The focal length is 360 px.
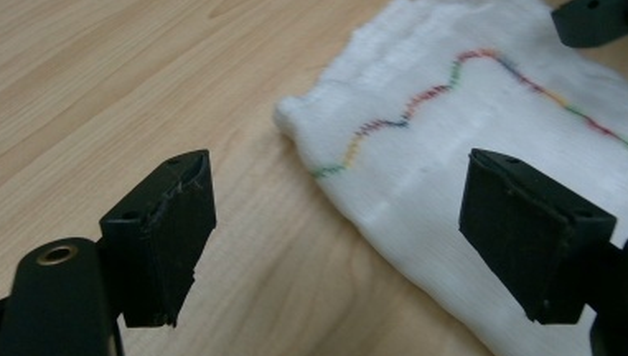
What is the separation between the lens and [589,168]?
0.13 metres

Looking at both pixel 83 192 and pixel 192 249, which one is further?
pixel 83 192

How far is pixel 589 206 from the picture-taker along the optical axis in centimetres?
6.8

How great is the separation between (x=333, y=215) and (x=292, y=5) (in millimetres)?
118

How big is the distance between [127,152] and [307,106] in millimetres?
79

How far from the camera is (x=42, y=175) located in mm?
147

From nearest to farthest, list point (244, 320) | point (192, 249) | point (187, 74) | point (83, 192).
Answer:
1. point (192, 249)
2. point (244, 320)
3. point (83, 192)
4. point (187, 74)

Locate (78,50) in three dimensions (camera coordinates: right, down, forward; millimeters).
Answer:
(-117, -64, 178)

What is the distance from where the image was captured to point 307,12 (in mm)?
186

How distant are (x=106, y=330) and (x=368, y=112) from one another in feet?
0.37

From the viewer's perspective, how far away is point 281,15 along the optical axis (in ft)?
0.61

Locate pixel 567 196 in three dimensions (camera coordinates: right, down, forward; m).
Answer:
(0.051, 0.004, 0.072)

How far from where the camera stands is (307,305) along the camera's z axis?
0.12 m

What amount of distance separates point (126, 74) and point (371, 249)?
0.457 feet

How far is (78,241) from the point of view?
0.07 m

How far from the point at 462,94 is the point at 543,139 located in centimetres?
3.5

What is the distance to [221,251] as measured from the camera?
5.18 inches

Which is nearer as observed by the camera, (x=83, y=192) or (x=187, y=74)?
(x=83, y=192)

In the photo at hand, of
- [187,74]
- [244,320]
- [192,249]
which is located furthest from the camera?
[187,74]

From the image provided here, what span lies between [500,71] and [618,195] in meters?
0.07

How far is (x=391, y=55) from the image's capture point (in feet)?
0.54

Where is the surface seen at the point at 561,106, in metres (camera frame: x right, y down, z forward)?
(0.102, -0.030, 0.146)
